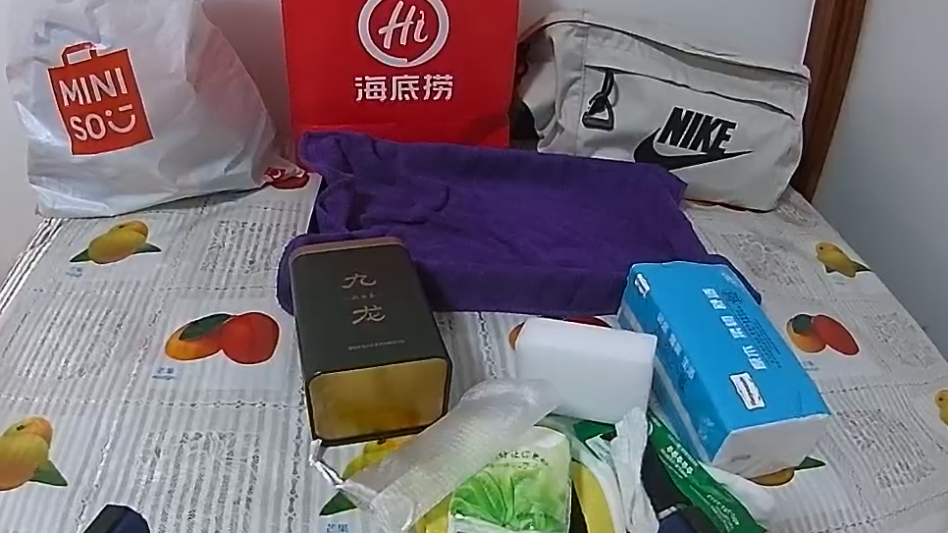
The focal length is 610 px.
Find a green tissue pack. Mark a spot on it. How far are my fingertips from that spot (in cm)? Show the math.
Where the fingertips would meet: pixel (403, 496), depth: about 13.1 cm
Green tissue pack: pixel (510, 509), depth: about 26.0 cm
Ahead = object depth - fingertip depth = 26.0 - 13.1 = 12.9 cm
Right of the fingertips: about 4.8 cm
Down from the fingertips: about 4.2 cm
Total distance = sqrt(ahead^2 + right^2 + down^2) = sqrt(12.9^2 + 4.8^2 + 4.2^2) = 14.4 cm
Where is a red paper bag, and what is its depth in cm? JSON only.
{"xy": [401, 0], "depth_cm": 49.9}
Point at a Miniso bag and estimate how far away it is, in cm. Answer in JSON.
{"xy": [139, 107], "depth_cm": 45.2}
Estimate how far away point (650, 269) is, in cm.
40.0
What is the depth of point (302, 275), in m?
0.376
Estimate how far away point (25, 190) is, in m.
0.679
